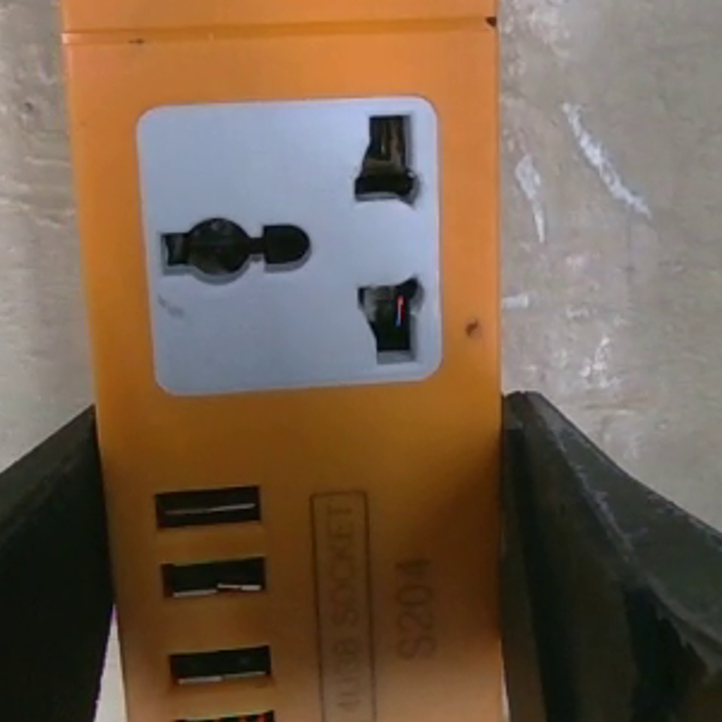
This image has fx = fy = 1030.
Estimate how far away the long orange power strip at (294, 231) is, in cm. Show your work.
True span ≈ 4.8 cm
Endpoints: (81, 234), (500, 229)
Span in the image = √((500 − 81)² + (234 − 229)²) = 419 px
Depth = focal length × true span / span in the image = 1030 × 4.8 / 419 = 11.8 cm
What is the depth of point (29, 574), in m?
0.095
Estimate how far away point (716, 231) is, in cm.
16.7
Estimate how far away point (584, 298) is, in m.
0.164
